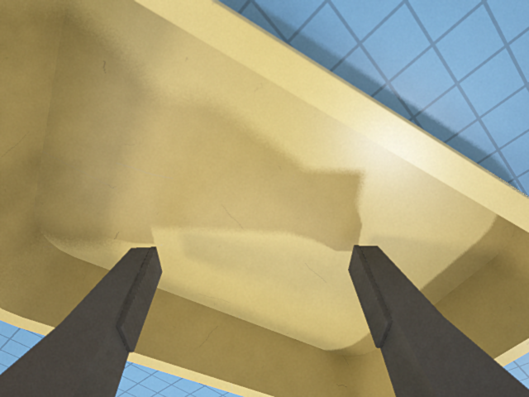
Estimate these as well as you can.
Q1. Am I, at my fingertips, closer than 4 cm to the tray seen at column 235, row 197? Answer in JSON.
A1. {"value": true}

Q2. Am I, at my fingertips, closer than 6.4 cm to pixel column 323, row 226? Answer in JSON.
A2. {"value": true}

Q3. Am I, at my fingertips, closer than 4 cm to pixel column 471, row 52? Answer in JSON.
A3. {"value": false}

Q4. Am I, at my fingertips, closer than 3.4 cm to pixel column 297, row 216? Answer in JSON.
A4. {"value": true}

